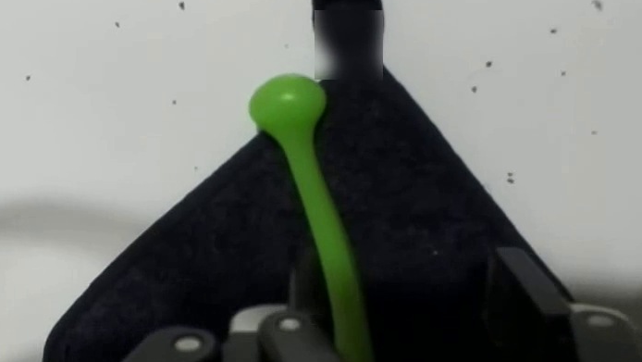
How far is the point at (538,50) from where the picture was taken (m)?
about 0.185 m

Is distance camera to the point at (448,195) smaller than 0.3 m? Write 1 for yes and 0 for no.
1

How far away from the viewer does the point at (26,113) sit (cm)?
about 19.4 cm

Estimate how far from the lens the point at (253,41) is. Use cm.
about 18.5 cm

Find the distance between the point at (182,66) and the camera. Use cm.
about 18.8 cm

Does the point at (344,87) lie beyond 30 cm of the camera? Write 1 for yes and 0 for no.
0

